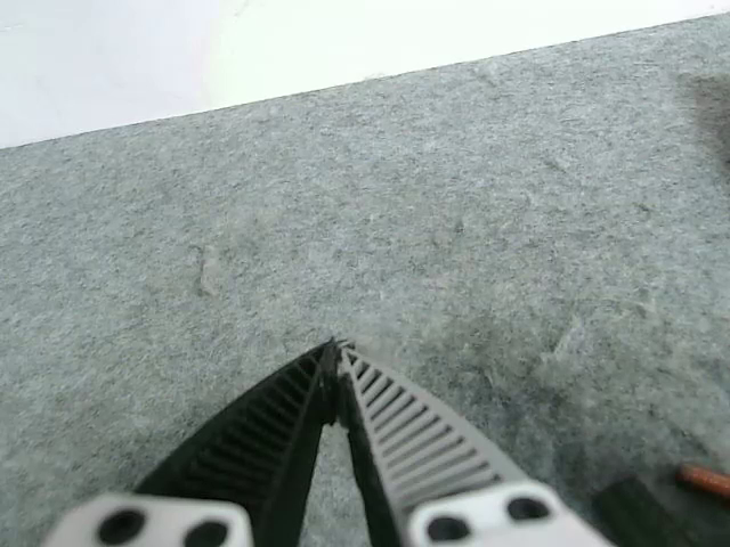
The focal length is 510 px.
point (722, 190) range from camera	272 millimeters.
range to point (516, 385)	210 millimeters.
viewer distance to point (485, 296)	246 millimeters.
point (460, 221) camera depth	287 millimeters.
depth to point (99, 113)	426 millimeters.
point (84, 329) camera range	273 millimeters.
